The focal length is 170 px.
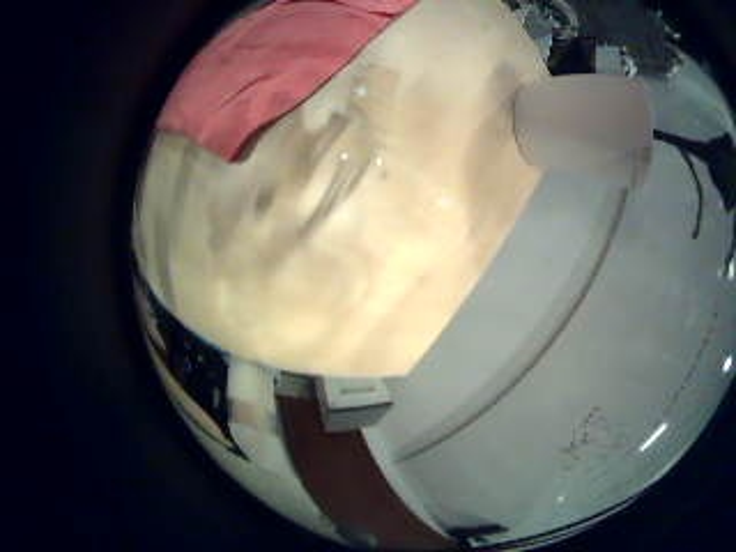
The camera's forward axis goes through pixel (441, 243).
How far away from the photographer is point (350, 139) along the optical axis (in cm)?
14.2

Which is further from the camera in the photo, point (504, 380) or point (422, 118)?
point (504, 380)

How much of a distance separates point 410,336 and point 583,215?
2.581ft

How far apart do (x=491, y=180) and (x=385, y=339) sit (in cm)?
32.4

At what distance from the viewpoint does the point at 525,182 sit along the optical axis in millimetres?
312

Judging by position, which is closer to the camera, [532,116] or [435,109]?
[435,109]

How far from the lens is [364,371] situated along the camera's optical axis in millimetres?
278

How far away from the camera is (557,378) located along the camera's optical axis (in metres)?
0.454

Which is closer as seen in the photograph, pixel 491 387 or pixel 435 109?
pixel 435 109

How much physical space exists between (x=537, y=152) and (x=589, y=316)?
2.010 ft

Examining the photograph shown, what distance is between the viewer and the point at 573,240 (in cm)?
60.4

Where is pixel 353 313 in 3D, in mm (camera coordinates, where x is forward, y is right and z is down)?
(219, -127, 102)

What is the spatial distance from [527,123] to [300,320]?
434 mm

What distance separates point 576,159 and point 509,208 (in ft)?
0.479

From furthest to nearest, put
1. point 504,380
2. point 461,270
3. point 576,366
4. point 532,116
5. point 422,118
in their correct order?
1. point 504,380
2. point 576,366
3. point 461,270
4. point 532,116
5. point 422,118

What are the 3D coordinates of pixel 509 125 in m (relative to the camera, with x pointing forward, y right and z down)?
(0.236, 0.110, -0.192)

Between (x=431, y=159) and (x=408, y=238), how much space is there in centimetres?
10.3

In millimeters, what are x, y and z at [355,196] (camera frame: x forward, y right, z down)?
(168, -92, -49)

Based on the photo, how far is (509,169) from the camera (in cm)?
27.3

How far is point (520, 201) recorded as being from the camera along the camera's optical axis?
1.064 ft

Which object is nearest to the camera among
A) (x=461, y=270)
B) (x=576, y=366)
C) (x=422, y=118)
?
(x=422, y=118)

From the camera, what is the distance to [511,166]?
27.4cm

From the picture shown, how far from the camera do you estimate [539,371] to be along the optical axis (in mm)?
509
